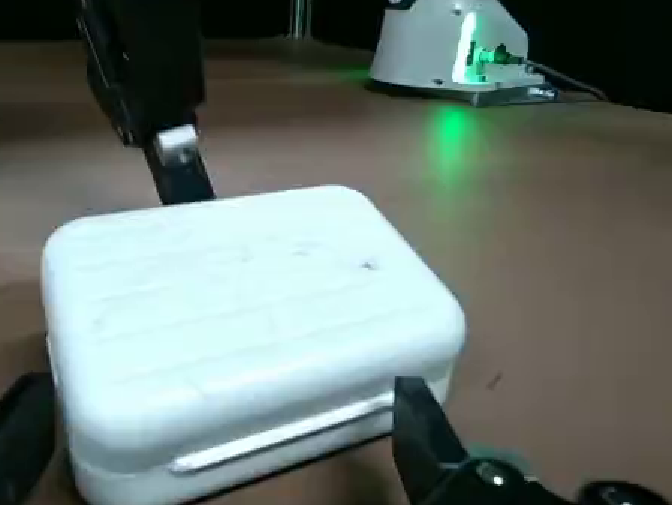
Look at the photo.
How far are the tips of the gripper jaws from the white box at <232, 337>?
2.5 centimeters
